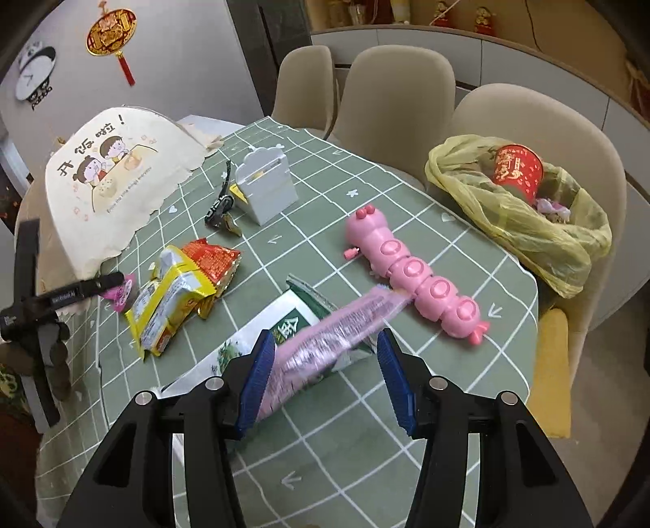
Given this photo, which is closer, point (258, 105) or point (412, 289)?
point (412, 289)

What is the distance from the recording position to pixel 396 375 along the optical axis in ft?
0.277

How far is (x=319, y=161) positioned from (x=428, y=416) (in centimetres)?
33.6

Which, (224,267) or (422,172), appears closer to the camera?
(224,267)

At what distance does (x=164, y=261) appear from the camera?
0.207 m

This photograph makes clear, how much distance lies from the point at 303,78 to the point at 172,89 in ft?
3.618

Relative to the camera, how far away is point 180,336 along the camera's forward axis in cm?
20.9

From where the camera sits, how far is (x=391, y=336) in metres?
0.106

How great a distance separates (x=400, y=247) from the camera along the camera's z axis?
193 mm

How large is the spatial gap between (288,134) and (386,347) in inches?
16.96

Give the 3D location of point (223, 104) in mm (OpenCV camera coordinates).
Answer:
(-800, -1320, 1533)

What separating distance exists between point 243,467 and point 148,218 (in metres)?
0.400

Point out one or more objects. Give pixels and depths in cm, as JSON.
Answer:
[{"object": "pink sachet", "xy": [337, 329], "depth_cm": 14.4}, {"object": "yellow bag", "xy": [528, 228], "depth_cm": 17.6}, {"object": "table", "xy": [365, 446], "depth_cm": 13.7}, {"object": "red cup", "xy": [518, 173], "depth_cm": 20.4}]

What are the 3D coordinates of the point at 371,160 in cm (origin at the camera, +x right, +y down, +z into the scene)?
(17.8, -43.0, 88.4)

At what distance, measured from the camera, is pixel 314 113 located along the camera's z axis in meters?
1.050

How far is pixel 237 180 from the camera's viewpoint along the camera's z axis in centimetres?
22.4

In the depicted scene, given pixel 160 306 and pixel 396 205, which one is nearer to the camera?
pixel 160 306

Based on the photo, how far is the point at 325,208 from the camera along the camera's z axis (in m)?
0.269
